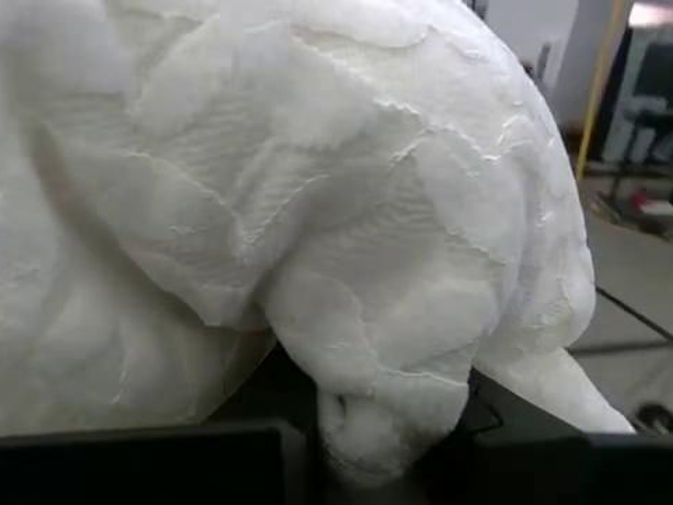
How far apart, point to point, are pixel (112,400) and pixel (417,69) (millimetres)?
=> 68 mm
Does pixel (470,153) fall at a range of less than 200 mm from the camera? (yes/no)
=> yes
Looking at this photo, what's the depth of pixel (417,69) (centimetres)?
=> 6.8 cm
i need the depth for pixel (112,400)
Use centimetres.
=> 6.7 cm
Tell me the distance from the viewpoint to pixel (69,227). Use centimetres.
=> 6.4 cm
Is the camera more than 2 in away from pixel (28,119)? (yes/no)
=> yes
